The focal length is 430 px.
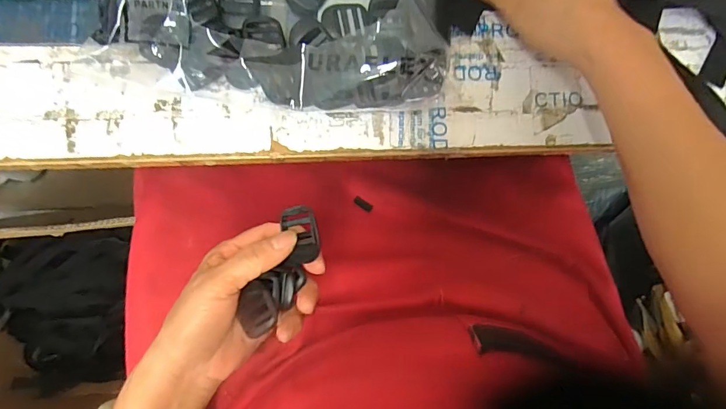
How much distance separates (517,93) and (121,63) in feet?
1.057

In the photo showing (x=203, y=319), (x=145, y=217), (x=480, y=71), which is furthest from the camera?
(x=145, y=217)

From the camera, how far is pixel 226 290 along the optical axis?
27.8cm

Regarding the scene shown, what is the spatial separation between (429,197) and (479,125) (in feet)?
0.411

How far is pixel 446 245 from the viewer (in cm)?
43.5

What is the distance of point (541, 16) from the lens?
31.3 centimetres

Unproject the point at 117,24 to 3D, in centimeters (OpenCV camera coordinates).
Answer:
(-16.0, -11.7, 28.1)

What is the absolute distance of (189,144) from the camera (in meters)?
0.341

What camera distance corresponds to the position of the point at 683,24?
376 millimetres

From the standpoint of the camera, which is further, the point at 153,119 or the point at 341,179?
the point at 341,179

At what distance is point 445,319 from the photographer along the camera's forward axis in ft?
1.142

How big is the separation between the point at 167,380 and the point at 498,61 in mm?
348

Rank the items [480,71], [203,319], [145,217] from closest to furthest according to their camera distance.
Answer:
[203,319]
[480,71]
[145,217]

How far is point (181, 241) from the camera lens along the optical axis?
0.383 meters

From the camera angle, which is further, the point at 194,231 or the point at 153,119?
the point at 194,231

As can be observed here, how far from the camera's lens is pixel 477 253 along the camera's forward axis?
0.418 metres

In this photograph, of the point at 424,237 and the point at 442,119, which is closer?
the point at 442,119

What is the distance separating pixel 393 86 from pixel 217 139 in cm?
14.5

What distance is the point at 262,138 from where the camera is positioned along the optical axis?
1.134ft

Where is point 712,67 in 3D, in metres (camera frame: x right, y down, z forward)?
(0.305, -0.119, 0.377)

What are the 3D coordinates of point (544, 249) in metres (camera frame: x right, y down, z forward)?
(0.169, 0.041, 0.401)

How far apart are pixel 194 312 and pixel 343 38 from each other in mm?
233

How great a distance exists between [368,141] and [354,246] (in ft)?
0.413
